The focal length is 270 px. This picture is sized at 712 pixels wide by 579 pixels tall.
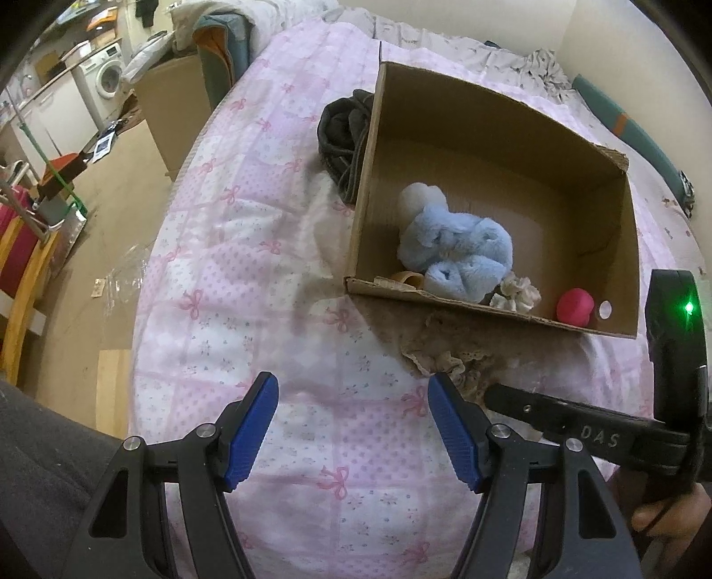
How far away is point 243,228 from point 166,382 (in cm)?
15.5

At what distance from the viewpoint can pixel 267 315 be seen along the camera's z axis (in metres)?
0.209

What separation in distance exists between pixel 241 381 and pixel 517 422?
0.750 ft

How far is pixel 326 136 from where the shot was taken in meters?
0.275

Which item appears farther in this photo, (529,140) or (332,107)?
(332,107)

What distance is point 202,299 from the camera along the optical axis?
0.673 feet

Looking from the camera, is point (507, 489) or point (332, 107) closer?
point (507, 489)

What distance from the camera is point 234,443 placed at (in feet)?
0.227

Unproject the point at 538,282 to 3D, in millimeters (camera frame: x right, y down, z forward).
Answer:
(199, -22, 246)

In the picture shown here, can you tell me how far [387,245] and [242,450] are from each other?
209 mm

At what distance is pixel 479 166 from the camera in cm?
25.4

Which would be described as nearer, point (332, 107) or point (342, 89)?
point (332, 107)

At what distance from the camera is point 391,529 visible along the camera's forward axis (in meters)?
0.140

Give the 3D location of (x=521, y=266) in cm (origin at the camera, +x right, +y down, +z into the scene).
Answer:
(17.6, -3.9, 24.7)

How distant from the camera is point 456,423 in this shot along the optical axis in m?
0.081

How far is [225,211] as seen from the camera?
247mm

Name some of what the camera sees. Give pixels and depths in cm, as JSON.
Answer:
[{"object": "pink bedspread", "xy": [249, 276], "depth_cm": 21.8}, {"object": "light blue plush toy", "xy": [454, 245], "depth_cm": 18.8}, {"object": "cardboard box", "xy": [490, 112], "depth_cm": 17.8}, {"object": "crumpled white cloth", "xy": [516, 292], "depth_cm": 22.5}]

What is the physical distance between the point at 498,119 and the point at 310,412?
0.297 m
